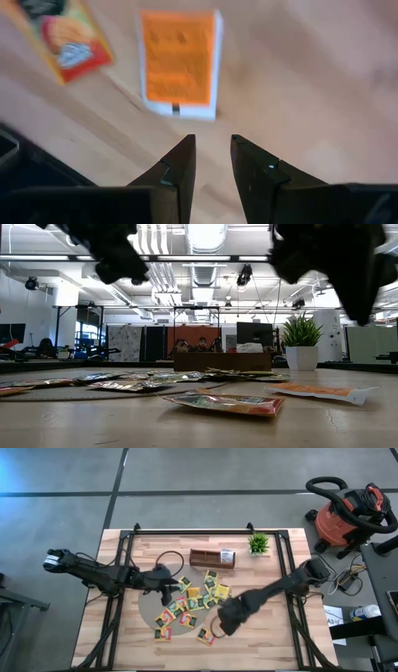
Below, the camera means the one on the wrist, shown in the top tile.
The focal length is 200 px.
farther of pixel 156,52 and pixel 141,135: Pixel 141,135
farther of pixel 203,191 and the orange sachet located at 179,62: Pixel 203,191
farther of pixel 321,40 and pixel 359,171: Pixel 359,171
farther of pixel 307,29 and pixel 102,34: Pixel 102,34
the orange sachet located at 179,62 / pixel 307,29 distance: 9.4 cm
